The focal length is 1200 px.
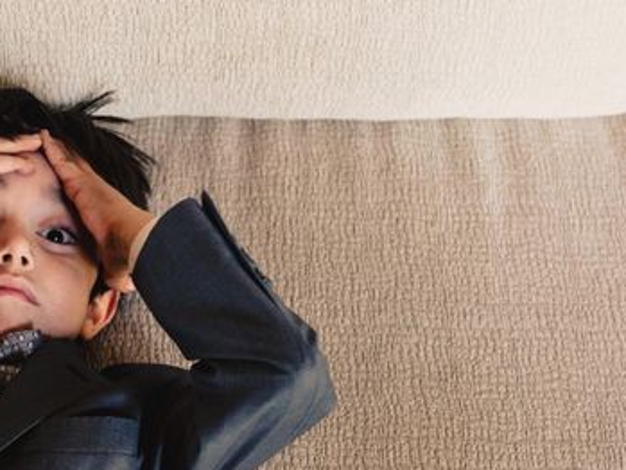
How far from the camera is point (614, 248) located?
4.48 ft

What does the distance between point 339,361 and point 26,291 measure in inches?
13.5

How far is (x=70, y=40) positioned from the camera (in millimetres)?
1268

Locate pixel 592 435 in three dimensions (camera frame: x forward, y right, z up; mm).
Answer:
(1230, 281, -202)

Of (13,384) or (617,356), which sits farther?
(617,356)

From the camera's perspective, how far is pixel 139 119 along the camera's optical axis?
139cm

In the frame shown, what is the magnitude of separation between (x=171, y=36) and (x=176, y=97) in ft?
0.30

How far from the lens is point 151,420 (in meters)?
1.10

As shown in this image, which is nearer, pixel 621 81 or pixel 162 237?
pixel 162 237

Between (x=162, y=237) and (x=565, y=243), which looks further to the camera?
(x=565, y=243)

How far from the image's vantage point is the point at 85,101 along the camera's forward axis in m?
1.31

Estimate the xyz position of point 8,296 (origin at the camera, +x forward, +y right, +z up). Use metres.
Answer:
(1.07, -0.28, -0.06)

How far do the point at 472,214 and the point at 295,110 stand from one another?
0.77ft

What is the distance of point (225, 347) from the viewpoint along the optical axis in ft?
3.39

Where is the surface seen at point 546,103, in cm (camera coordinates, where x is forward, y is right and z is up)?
(143, 27, 15)

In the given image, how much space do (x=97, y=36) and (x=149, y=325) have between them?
312 mm

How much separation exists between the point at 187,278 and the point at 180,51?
0.35m

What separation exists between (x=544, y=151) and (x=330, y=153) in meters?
0.25

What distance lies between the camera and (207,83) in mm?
1342

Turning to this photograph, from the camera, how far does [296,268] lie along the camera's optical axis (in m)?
1.30

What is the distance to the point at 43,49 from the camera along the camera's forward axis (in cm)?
127
